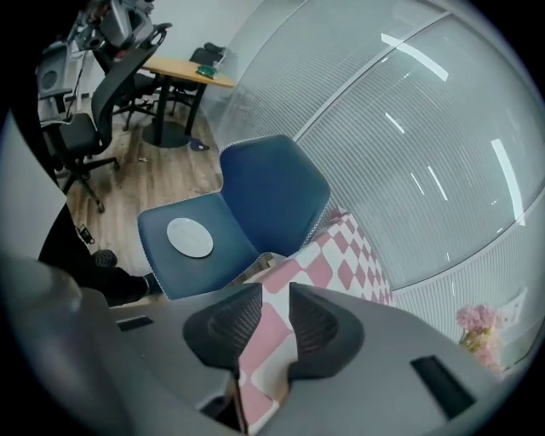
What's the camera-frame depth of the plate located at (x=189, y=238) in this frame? About 42.6 centimeters from the camera.
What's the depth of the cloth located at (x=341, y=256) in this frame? About 36.7 centimeters from the camera.
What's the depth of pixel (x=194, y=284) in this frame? About 37.1 centimeters from the camera.
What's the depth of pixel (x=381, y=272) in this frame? About 57.2 centimeters from the camera.
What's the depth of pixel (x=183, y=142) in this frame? About 114.5 centimeters from the camera.
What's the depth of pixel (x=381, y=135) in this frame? About 47.9 centimeters from the camera.
